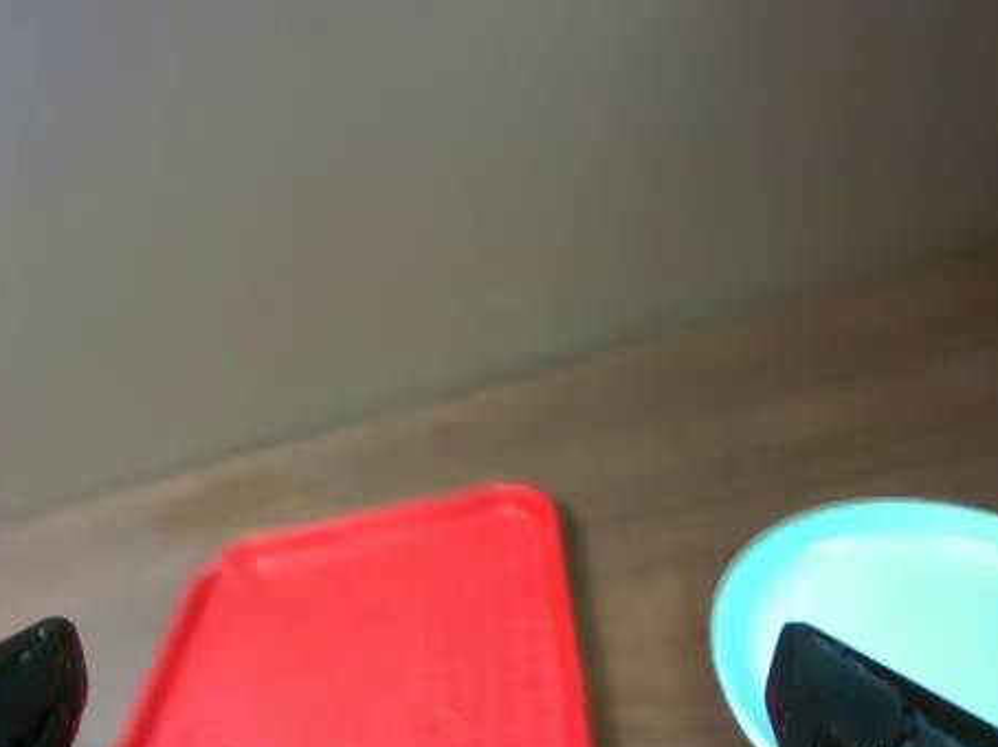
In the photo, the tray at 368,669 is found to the left of the gripper.
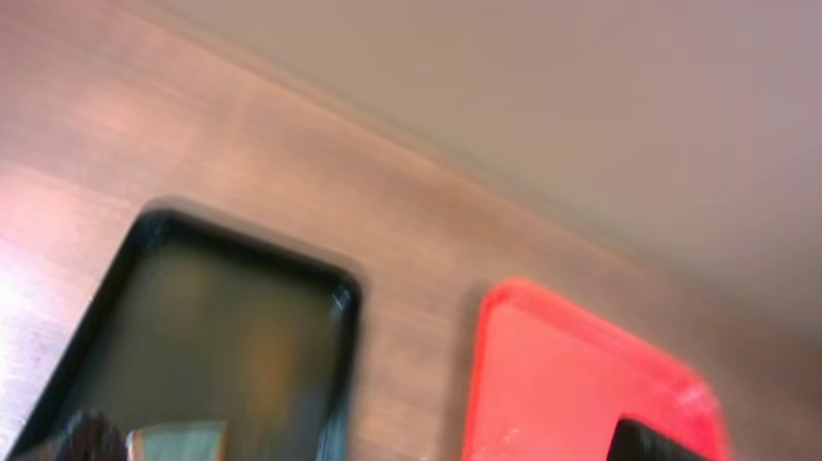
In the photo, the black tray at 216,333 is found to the left of the gripper.
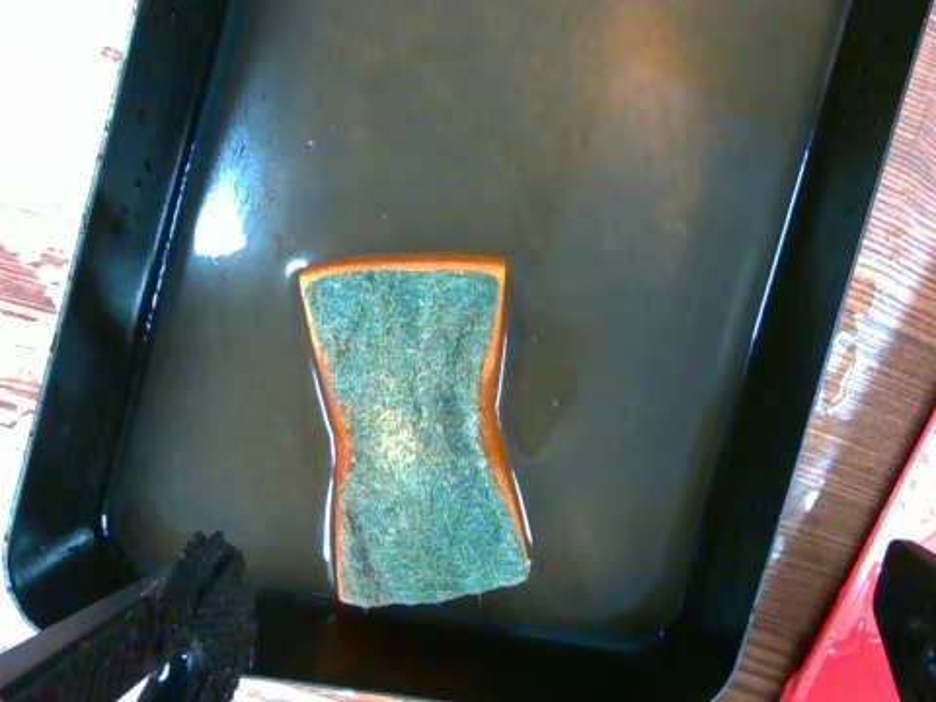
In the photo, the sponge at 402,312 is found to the left of the gripper.
